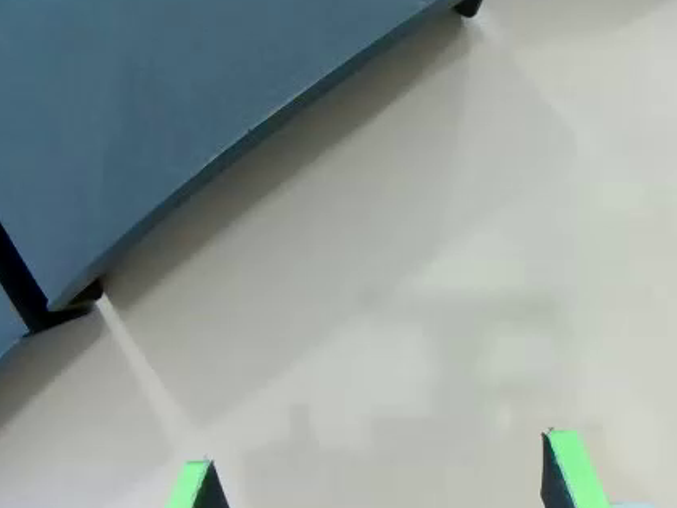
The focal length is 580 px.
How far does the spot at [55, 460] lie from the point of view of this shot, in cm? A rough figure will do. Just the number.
27
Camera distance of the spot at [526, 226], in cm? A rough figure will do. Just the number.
24
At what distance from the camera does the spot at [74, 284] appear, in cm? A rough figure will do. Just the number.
22
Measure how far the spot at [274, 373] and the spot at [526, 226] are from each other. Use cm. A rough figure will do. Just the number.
13
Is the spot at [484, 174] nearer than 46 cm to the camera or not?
yes
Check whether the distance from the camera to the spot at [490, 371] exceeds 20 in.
no
